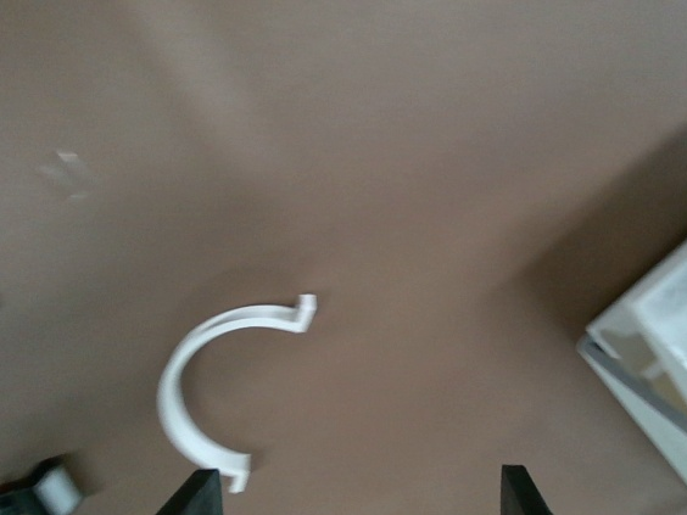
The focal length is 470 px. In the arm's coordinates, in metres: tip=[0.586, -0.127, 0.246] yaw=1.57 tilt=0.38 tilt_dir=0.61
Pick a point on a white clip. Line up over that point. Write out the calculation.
White clip: at (172, 391)
Where the gripper would land: (311, 258)
Error right in the picture ~ -0.127 m
Error up in the picture ~ -0.103 m
Picture right, in the arm's axes = (cos(yaw), sin(yaw)) = (cos(1.57), sin(1.57)) = (0.001, 1.000)
Picture up, in the arm's axes = (-sin(yaw), cos(yaw)) = (-1.000, 0.001)
Move = error right * picture right + error up * picture up = -0.127 * (0.001, 1.000) + (-0.103) * (-1.000, 0.001) = (0.103, -0.127) m
Goal = tip + move = (0.586, -0.127) + (0.103, -0.127) = (0.689, -0.254) m
Distance to move = sqrt(0.103**2 + (-0.127)**2) = 0.164 m
Lined up to begin with (within 0.02 m)? 0.164 >= 0.02, so no
